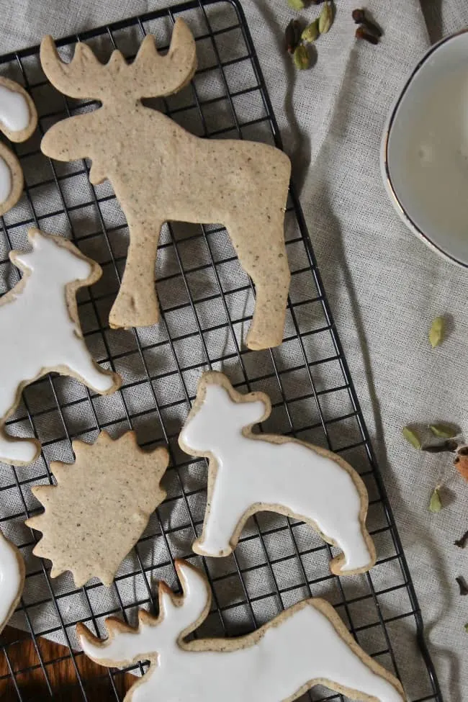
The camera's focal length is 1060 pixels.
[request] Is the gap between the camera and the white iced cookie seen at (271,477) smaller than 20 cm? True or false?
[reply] false
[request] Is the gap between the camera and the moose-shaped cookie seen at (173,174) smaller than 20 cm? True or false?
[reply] false
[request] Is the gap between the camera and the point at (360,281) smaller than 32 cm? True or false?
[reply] false
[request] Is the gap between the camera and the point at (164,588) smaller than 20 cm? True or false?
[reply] false
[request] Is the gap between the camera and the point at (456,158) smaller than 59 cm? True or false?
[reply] true
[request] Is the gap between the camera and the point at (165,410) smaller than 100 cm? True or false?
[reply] true
